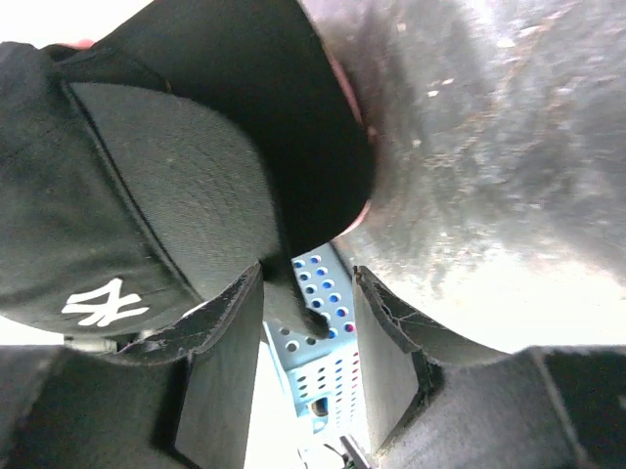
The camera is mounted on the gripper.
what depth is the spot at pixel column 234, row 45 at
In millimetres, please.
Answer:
157 mm
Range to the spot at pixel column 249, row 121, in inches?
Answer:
6.2 in
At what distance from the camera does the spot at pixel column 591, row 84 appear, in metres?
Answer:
0.093 m
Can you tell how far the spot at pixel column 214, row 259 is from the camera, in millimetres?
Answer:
163 mm
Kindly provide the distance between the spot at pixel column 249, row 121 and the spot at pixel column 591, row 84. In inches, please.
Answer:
4.5 in
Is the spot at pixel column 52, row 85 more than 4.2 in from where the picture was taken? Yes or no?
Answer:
yes
